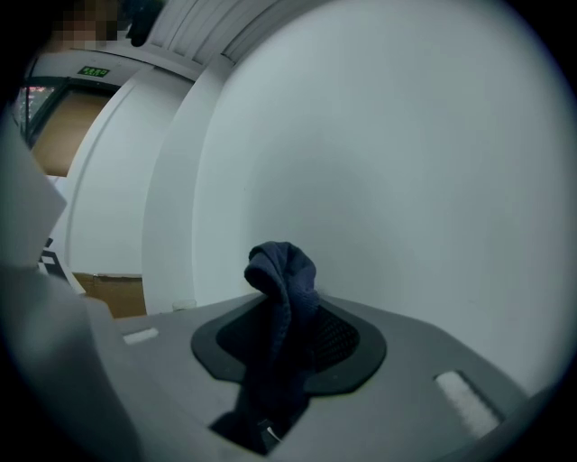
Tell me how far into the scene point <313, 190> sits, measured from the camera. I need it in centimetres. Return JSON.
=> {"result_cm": 17.2}
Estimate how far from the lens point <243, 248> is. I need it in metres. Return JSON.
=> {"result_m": 0.250}
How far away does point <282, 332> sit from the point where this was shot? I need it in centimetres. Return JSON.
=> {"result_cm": 8.8}
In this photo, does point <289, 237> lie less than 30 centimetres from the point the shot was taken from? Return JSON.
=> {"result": true}
